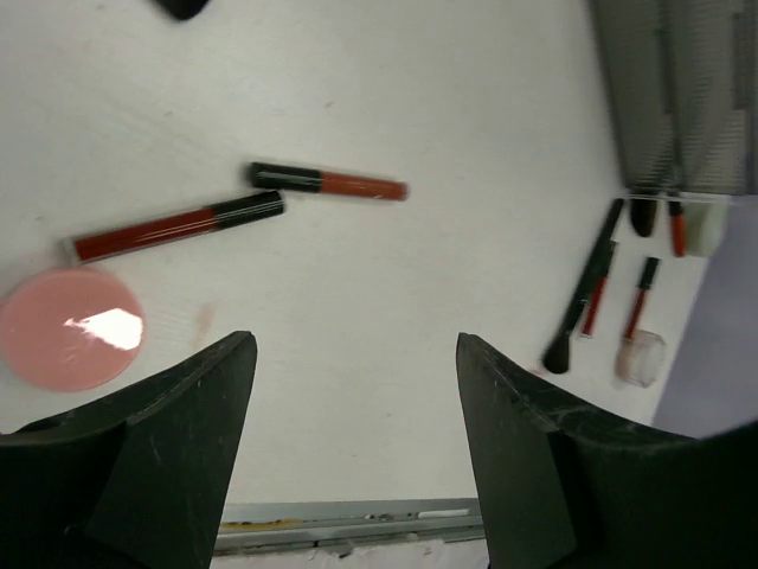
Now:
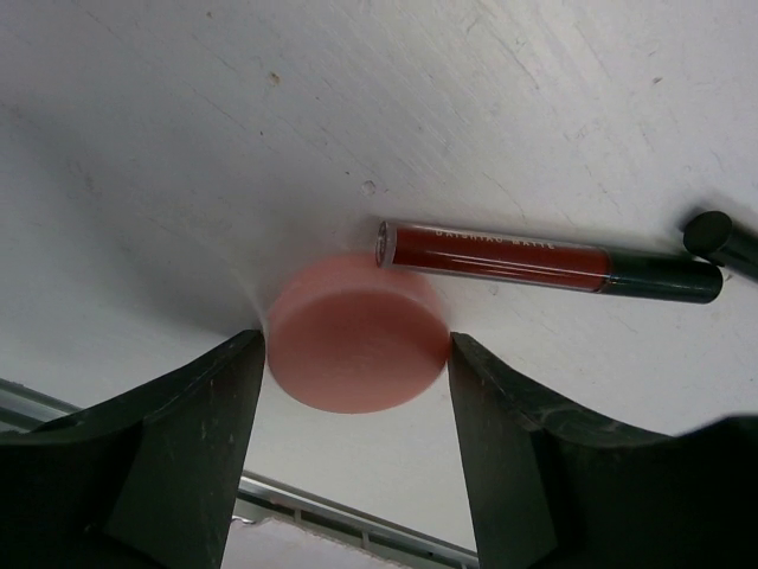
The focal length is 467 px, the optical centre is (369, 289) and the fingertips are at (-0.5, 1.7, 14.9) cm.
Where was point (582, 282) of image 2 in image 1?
[204, 226]
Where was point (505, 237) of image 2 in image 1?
[144, 220]
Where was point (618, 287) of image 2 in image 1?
[226, 220]
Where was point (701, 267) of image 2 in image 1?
[268, 194]
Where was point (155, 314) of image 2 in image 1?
out of view
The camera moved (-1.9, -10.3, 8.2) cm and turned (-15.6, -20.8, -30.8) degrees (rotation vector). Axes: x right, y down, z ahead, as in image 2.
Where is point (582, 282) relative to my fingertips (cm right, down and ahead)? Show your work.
Match in image 1: (204, 226)
Lens distortion: small
Corrected for the turn = (204, 226) rotated by (15.6, 20.8, 30.8) degrees = (459, 63)
Shift in y = 63 - 282 = -219 px
Pixels from centre = 63 - 289 = -226 px
Depth = (focal length · move down - pixels from centre · move ahead) / shift = (467 · (-10.3) - (-226) · 8.2) / (-219) = (-4810.1 - (-1853.2)) / (-219) = -2956.9 / (-219) = 13.5 cm
Right of the camera = (x - centre x) · depth / focal length = (582 - 369) · 13.5 / 467 = 6.2 cm
Down from the camera = (y - centre y) · depth / focal length = (282 - 289) · 13.5 / 467 = -0.2 cm
From the fingertips = (right, down, depth) - fingertips = (6.2, -0.2, 13.5) - (-0.5, 1.7, 14.9) = (6.7, -1.9, -1.4) cm
Would the fingertips close on that exact spot? no
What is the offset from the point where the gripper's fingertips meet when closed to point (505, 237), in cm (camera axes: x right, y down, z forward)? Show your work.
Match in image 1: (144, 220)
Lens distortion: small
Corrected for the turn = (144, 220) rotated by (15.6, 20.8, 30.8) degrees = (410, 31)
Shift in y = 31 - 237 = -206 px
Pixels from centre = 31 - 289 = -258 px
Depth = (focal length · move down - pixels from centre · move ahead) / shift = (467 · (-10.3) - (-258) · 8.2) / (-206) = (-4810.1 - (-2115.6)) / (-206) = -2694.5 / (-206) = 13.1 cm
Right of the camera = (x - centre x) · depth / focal length = (505 - 369) · 13.1 / 467 = 3.8 cm
Down from the camera = (y - centre y) · depth / focal length = (237 - 289) · 13.1 / 467 = -1.5 cm
From the fingertips = (right, down, depth) - fingertips = (3.8, -1.5, 13.1) - (-0.5, 1.7, 14.9) = (4.3, -3.2, -1.8) cm
Would the fingertips close on that exact spot? no
